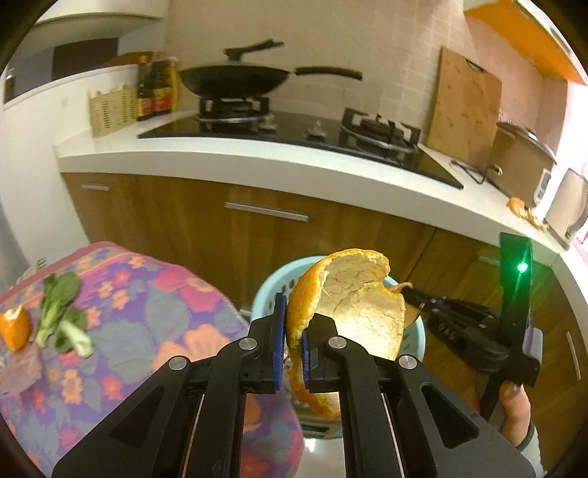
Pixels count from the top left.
How much farther into the scene does the white counter seen at [257, 154] lie than the large orange peel seen at [353, 313]? Give it in cm.
around 18.5 centimeters
Hey, which is nearer the camera, the black wok seen at [235, 81] or the pale blue perforated trash basket seen at [415, 335]?
the pale blue perforated trash basket
Does the camera see the cutting board seen at [463, 107] at a greater distance than the floral-clothed table seen at [147, 313]? Return a boolean.
true
Tell me which of the spot at pixel [224, 71] and the spot at pixel [423, 140] sits nearer to the lens.
the spot at pixel [224, 71]
Is it the case that the spot at pixel [350, 91] lies farther from the camera than the spot at pixel [282, 392]? Return a boolean.
true
Depth order question: does the spot at pixel [256, 265] come after the spot at pixel [280, 424] going away from the camera? Return a boolean.
true
depth of the spot at pixel [265, 128]
Give it in cm.
around 40.3 centimeters
